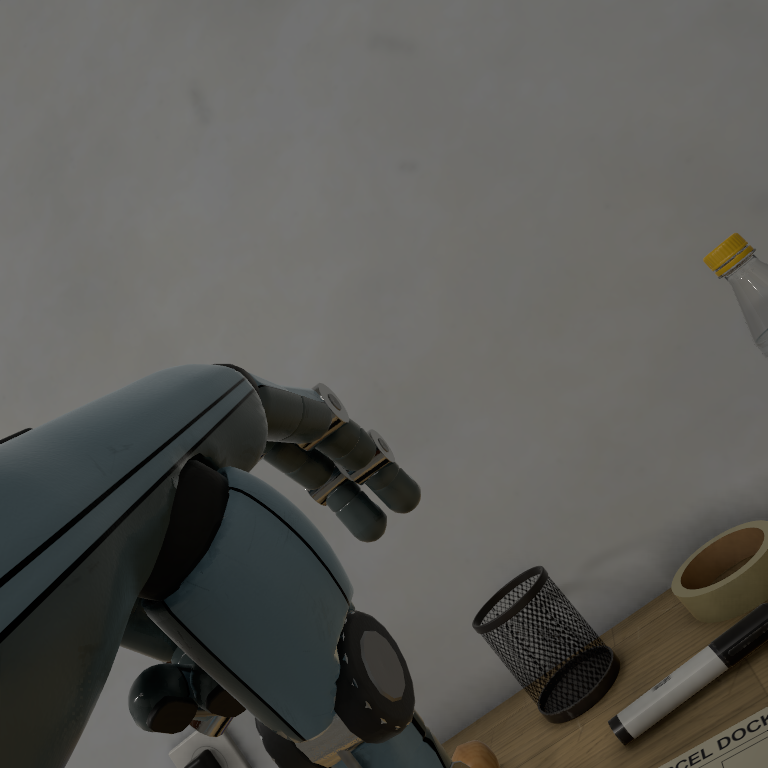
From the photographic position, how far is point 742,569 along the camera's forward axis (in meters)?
0.452

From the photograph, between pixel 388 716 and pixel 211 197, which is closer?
pixel 388 716

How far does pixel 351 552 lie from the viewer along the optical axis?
0.670 metres

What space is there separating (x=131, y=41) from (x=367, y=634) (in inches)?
32.17

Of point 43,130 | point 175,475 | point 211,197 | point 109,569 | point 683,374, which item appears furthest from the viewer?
point 43,130

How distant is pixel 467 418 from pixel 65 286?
52.9 cm

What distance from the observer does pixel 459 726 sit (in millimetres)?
642

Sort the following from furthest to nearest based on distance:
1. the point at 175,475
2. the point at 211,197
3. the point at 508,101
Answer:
the point at 211,197 → the point at 508,101 → the point at 175,475

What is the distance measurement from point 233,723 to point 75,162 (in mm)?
705

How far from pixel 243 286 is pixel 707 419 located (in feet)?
1.635

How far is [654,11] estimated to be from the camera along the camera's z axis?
1.857 feet

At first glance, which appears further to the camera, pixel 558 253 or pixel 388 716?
pixel 558 253

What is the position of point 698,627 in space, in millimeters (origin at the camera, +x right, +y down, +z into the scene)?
(246, 190, 478)

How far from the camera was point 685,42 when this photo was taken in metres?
0.559

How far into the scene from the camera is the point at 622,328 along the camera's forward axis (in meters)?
0.583

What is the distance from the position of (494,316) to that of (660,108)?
0.794ft

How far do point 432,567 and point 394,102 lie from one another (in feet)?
1.604

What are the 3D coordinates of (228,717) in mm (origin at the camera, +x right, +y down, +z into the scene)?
(-36, 76, 140)

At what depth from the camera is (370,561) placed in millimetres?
664

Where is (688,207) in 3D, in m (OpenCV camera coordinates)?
(0.280, -0.163, 0.563)

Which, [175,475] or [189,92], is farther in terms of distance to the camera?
[189,92]

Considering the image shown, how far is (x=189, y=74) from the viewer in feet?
2.320

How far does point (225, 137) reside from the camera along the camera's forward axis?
0.697 metres
